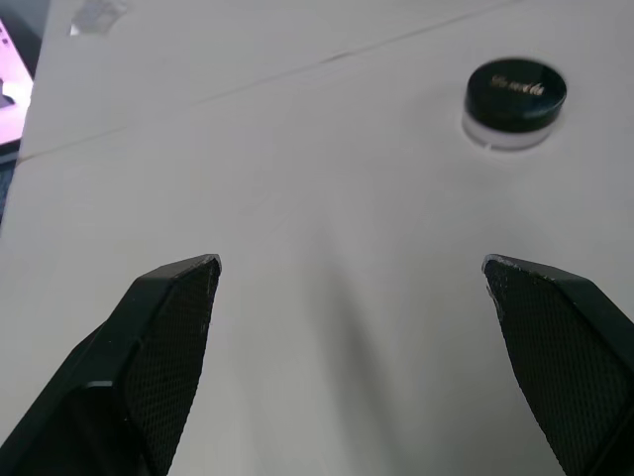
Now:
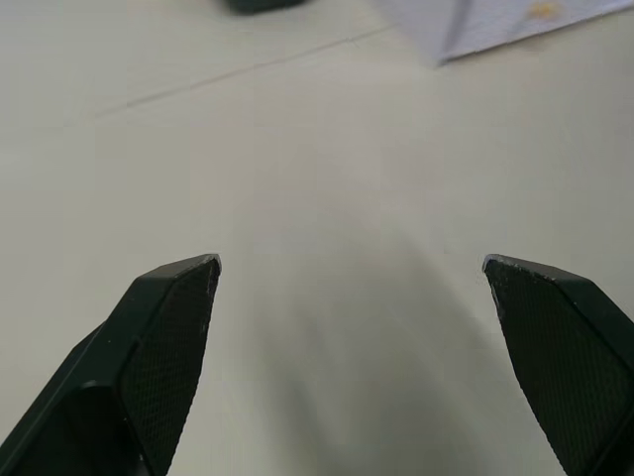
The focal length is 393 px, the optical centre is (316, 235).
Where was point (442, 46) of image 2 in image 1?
out of view
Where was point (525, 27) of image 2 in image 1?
out of view
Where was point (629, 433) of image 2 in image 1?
on the gripper
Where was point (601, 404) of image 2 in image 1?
on the gripper
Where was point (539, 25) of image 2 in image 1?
out of view
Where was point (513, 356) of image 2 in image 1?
on the gripper
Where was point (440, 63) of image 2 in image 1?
out of view
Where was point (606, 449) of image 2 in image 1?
on the gripper
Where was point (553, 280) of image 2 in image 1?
on the gripper
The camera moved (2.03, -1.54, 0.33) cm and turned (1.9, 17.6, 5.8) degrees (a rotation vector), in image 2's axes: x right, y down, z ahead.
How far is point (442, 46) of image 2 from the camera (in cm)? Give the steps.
In image 1: out of view, so can't triangulate
Depth by eye: about 30.8 cm
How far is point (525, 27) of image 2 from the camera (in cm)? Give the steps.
In image 1: out of view, so can't triangulate
Depth by eye: about 32.5 cm
